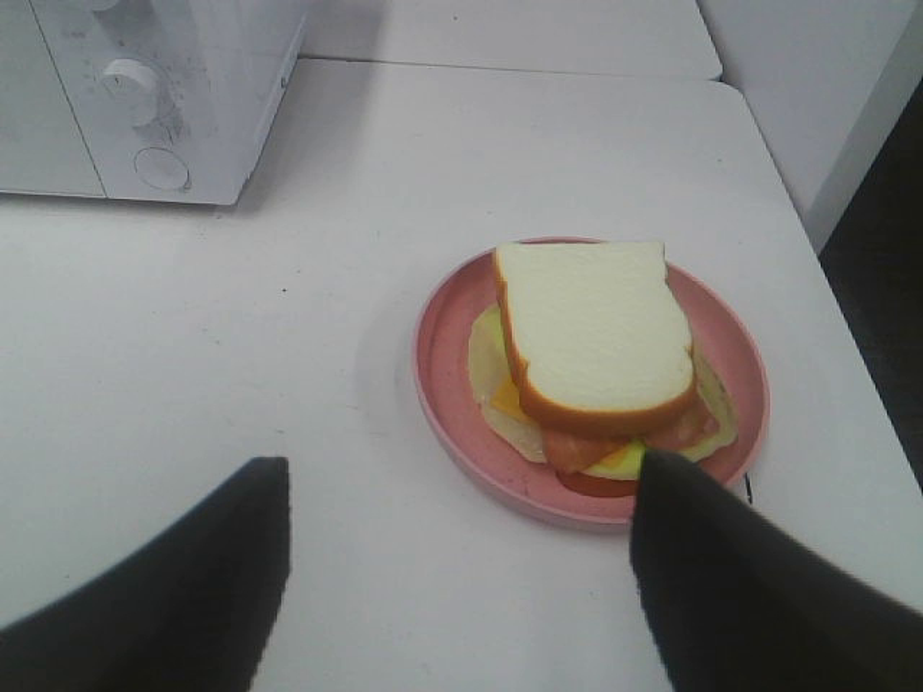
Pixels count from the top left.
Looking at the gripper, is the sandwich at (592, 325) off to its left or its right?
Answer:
Right
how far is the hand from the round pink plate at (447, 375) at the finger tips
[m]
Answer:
Approx. 0.309 meters
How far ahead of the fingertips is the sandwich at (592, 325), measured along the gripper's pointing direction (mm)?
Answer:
Approx. 266 millimeters
